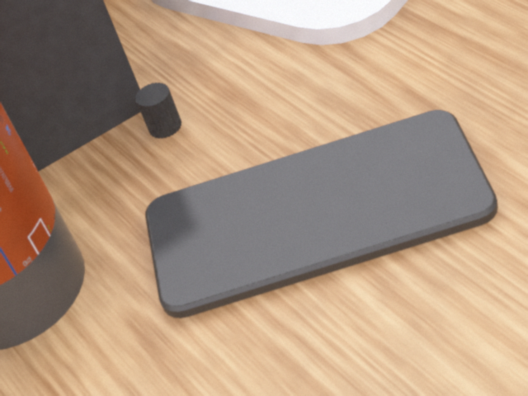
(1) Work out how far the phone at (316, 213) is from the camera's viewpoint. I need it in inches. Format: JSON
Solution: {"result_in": 20.1}
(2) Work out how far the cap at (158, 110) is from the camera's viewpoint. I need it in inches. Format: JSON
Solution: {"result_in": 22.6}
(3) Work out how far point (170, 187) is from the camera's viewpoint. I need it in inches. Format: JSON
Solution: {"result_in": 22.0}
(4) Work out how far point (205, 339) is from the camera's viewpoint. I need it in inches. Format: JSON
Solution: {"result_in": 19.1}
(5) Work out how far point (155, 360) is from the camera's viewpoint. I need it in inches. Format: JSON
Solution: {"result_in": 19.1}
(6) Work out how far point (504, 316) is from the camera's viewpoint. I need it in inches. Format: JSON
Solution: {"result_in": 18.0}
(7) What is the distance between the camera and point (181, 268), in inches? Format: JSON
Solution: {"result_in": 20.0}
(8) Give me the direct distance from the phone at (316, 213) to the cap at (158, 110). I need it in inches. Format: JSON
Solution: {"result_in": 4.5}
